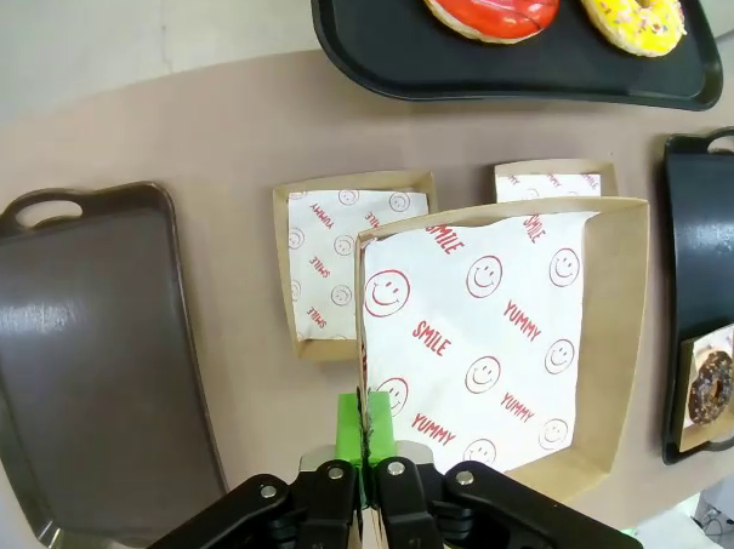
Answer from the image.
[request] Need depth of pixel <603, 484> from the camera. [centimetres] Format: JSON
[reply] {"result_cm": 43.1}
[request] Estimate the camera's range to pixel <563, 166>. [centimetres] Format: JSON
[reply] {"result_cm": 38.4}
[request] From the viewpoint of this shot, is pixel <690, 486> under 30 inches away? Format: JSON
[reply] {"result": true}
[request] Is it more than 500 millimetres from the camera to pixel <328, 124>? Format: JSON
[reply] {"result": false}
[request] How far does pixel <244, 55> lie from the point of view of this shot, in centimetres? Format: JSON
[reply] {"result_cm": 35.4}
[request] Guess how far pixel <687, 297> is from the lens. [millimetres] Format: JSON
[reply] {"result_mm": 410}
